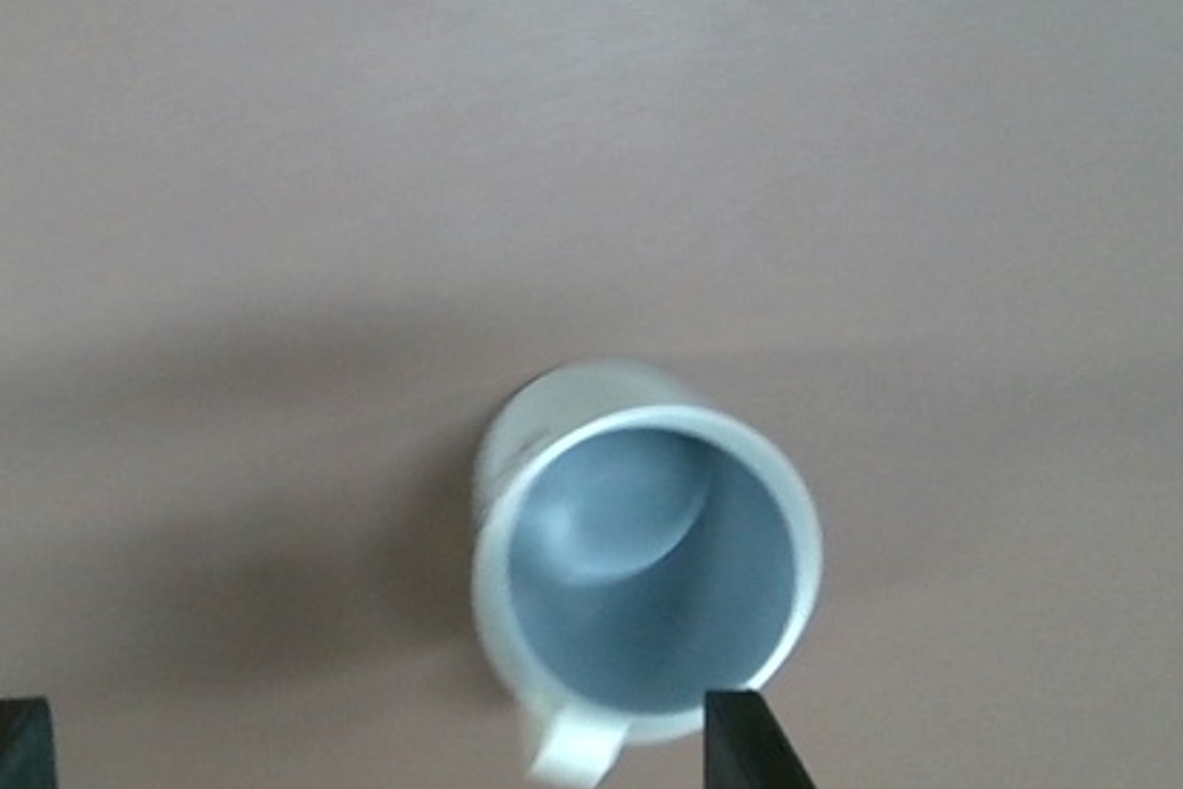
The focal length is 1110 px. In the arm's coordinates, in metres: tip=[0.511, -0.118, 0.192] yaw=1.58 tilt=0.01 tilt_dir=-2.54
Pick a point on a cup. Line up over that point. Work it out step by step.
Cup: at (650, 553)
Going straight down, the gripper lands at: (419, 427)
Offset right in the image ≈ 0.075 m
Offset up in the image ≈ -0.043 m
Image right, in the arm's axes = (cos(yaw), sin(yaw)) = (cos(1.58), sin(1.58)) = (-0.009, 1.000)
Image up, in the arm's axes = (-sin(yaw), cos(yaw)) = (-1.000, -0.009)
Move = offset right * image right + offset up * image up = 0.075 * (-0.009, 1.000) + (-0.043) * (-1.000, -0.009) = (0.042, 0.075) m
Target = tip + move = (0.511, -0.118) + (0.042, 0.075) = (0.553, -0.043) m
Length of the move = sqrt(0.042^2 + 0.075^2) = 0.086 m
Already lined up (within 0.02 m)? 0.086 >= 0.02, so no
